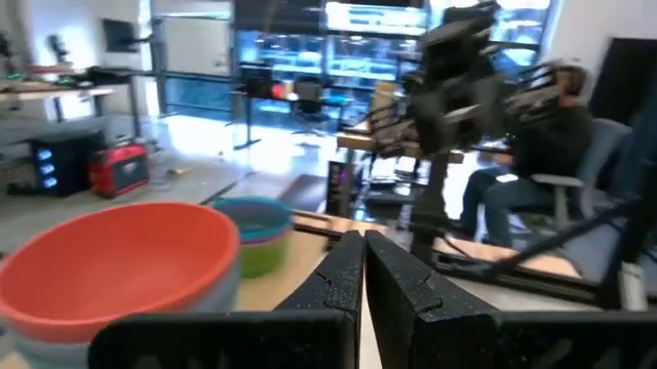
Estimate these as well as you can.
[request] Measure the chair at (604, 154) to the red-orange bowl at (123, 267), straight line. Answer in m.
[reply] 2.633
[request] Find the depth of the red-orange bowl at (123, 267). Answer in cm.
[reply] 29.6
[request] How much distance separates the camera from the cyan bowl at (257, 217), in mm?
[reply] 489
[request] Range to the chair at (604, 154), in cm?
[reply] 208.2
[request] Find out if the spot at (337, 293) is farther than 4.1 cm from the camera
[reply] yes
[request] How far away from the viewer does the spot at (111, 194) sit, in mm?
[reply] 2881
